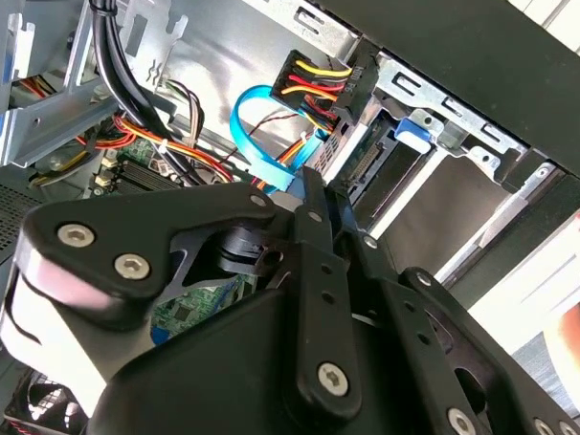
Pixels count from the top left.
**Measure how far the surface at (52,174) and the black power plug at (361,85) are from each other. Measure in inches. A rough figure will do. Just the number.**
12

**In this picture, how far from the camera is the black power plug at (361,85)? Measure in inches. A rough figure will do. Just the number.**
6

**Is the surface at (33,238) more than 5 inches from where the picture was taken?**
Nope.

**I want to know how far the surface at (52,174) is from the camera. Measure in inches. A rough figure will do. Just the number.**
13

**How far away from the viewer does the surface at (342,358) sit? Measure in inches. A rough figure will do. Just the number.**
3

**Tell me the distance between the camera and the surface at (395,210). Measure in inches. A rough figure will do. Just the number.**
8

